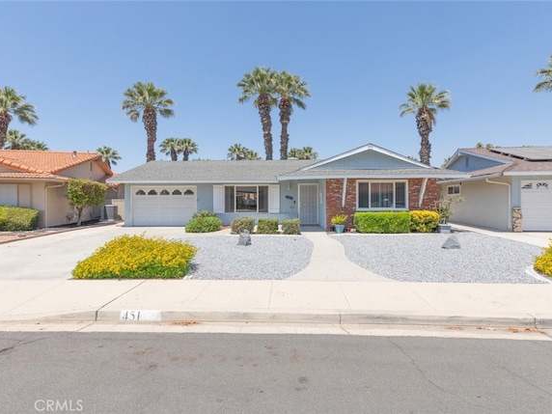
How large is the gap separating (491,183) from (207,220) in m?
15.1

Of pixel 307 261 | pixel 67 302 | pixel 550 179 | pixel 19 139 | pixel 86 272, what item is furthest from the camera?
pixel 19 139

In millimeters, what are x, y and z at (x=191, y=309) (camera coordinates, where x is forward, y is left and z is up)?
(4910, 1384, -1676)

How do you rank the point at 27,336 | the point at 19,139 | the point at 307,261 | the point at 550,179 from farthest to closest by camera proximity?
the point at 19,139, the point at 550,179, the point at 307,261, the point at 27,336

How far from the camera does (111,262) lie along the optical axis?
22.1ft

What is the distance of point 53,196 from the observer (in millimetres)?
17777

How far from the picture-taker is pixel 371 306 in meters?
5.04

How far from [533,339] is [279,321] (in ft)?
11.6

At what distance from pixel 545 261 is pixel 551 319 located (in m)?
3.55

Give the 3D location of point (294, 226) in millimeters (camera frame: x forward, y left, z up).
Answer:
(13725, -864, -878)

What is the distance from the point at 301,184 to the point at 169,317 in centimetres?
1368

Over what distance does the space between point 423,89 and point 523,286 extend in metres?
24.3

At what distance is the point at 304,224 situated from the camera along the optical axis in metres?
17.8

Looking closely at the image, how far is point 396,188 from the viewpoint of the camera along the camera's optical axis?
15.1 metres

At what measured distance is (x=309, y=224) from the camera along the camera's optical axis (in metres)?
17.8

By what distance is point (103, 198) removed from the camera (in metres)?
19.9

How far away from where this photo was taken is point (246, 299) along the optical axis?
17.6 ft

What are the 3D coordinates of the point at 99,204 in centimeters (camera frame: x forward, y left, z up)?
(1971, 1162, 20)

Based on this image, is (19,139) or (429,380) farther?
(19,139)

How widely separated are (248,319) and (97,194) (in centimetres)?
1826

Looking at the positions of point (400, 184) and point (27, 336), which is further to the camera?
point (400, 184)

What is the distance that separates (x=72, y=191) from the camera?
1725cm
